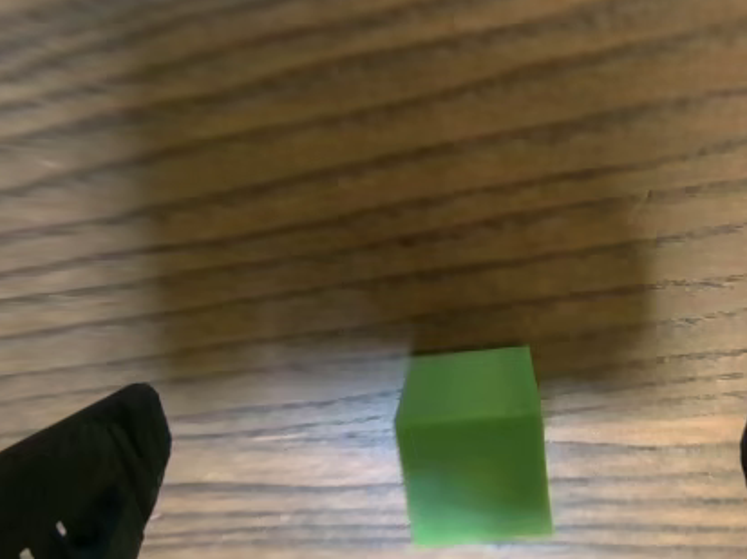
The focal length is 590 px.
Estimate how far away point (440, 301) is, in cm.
12.9
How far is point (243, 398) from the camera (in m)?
0.14
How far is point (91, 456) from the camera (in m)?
0.08
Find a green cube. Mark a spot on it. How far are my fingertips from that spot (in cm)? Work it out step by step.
Where the fingertips would meet: pixel (452, 421), depth ≈ 9.9 cm
Green cube: pixel (476, 447), depth ≈ 10.5 cm
Ahead = object depth - fingertip depth = 10.5 - 9.9 = 0.6 cm
Right of the fingertips ≈ 0.4 cm
Down from the fingertips ≈ 0.6 cm
Total distance = sqrt(ahead^2 + right^2 + down^2) = sqrt(0.6^2 + 0.4^2 + 0.6^2) = 0.9 cm
